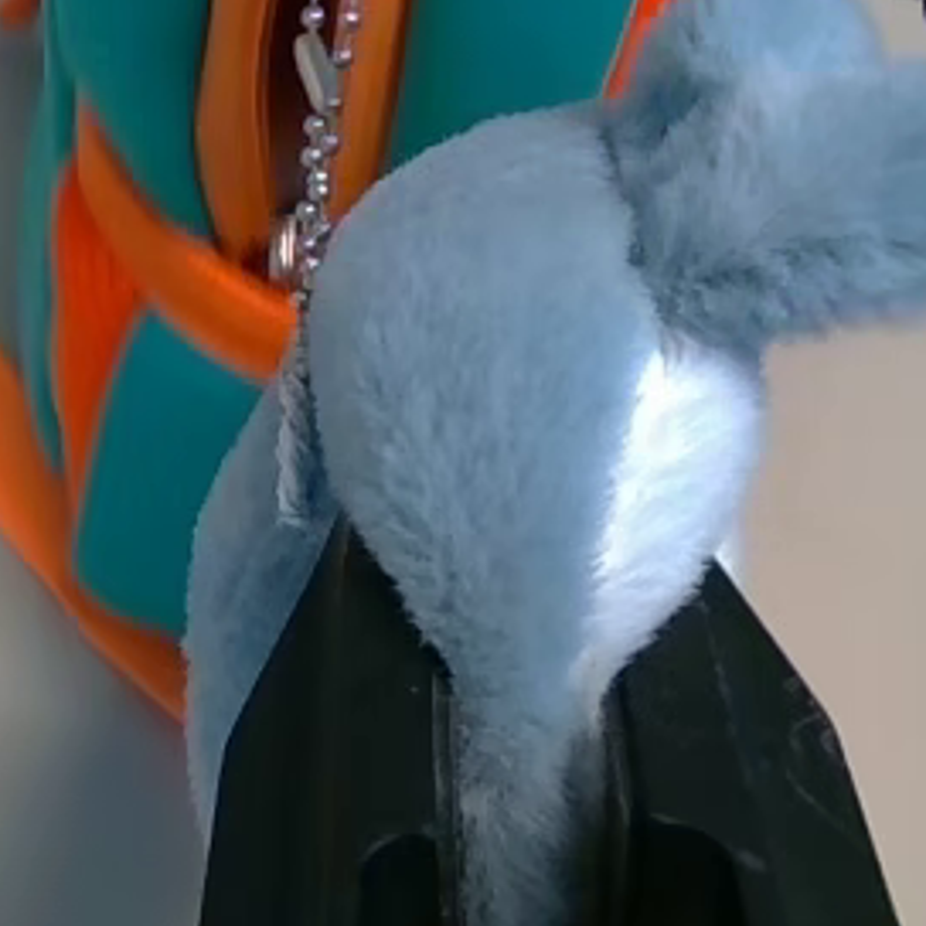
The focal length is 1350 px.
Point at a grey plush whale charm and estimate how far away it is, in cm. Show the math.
Position in the image: (546, 314)
Edge pixels: (322, 272), (730, 532)
Span in pixels = √((730 − 322)² + (532 − 272)²) = 484 px
True span ≈ 3.6 cm
Depth = focal length × true span ÷ span in pixels = 1350 × 3.6 ÷ 484 = 10.0 cm
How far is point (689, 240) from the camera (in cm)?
9.4
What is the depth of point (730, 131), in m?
0.095
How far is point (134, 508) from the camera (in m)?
0.216
